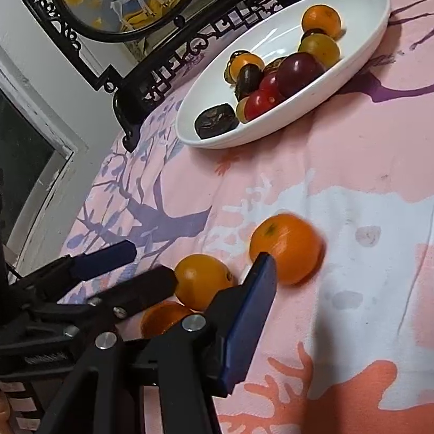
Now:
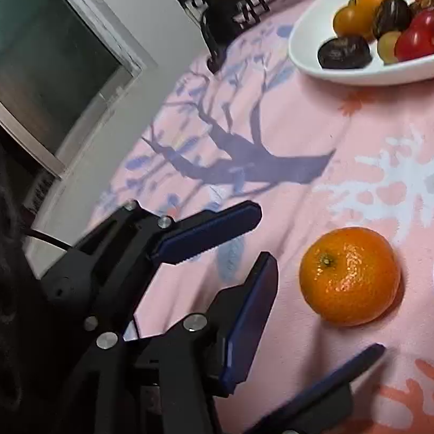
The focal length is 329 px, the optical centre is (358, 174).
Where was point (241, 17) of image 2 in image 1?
[148, 96]
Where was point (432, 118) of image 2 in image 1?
[278, 164]
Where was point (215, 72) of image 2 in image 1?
[131, 150]
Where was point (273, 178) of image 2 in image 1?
[172, 236]
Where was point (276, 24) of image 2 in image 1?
[176, 99]
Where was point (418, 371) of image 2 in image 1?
[271, 367]
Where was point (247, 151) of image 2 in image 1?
[153, 217]
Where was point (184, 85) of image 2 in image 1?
[107, 165]
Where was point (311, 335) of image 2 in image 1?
hidden
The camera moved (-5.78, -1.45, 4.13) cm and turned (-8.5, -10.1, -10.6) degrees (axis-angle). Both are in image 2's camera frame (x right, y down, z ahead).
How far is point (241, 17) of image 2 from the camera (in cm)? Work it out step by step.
Same point in image 1: (148, 96)
Lens distortion: too large to triangulate
Depth ~ 48.1 cm
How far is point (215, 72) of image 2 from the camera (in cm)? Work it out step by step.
Same point in image 1: (131, 150)
Lens distortion: too large to triangulate
Depth ~ 46.3 cm
